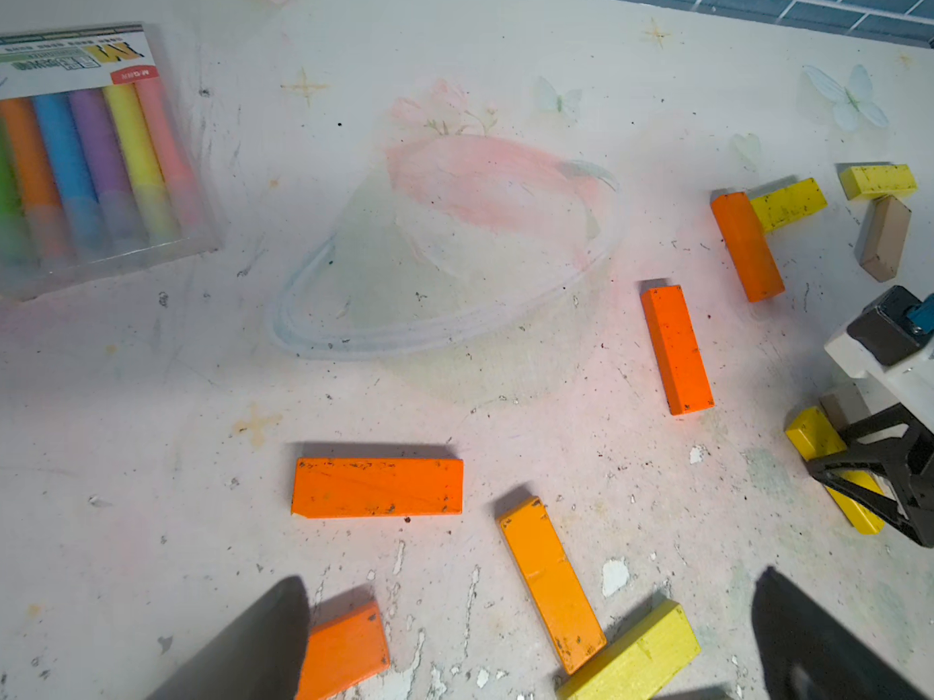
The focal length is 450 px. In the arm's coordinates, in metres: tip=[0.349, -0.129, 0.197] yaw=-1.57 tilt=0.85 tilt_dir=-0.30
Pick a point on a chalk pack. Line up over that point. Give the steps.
Chalk pack: at (65, 152)
Going straight down, the gripper lands at: (428, 522)
Error right in the image ≈ -0.210 m
Error up in the image ≈ 0.181 m
Image right, in the arm's axes = (cos(yaw), sin(yaw)) = (cos(-1.57), sin(-1.57)) = (0.001, -1.000)
Image up, in the arm's axes = (-sin(yaw), cos(yaw)) = (1.000, 0.001)
Move = error right · image right + error up · image up = -0.210 · (0.001, -1.000) + 0.181 · (1.000, 0.001) = (0.181, 0.210) m
New position = tip + move = (0.349, -0.129) + (0.181, 0.210) = (0.530, 0.081) m
Length of the move = √(0.181² + 0.210²) = 0.277 m
Lined up before the move (within 0.02 m)? 0.277 ≥ 0.02, so no
